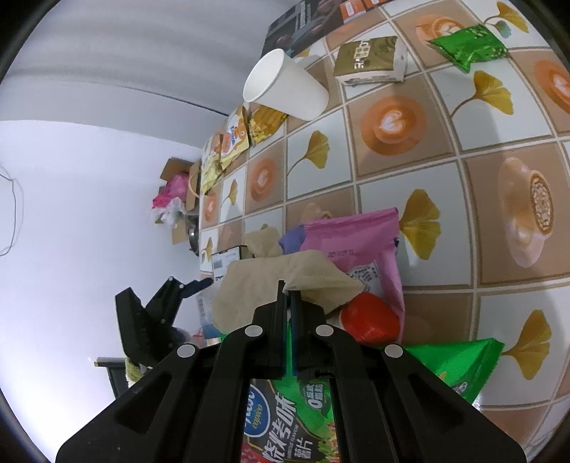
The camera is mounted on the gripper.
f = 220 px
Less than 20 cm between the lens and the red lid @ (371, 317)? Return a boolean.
true

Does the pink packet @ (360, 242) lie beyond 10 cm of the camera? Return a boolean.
true

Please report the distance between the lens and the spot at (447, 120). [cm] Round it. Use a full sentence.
The spot at (447, 120) appears at a camera distance of 13 cm.

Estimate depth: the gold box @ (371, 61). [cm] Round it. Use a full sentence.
The estimated depth of the gold box @ (371, 61) from the camera is 15 cm.

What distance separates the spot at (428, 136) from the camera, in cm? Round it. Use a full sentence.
From the lens, the spot at (428, 136) is about 14 cm away.

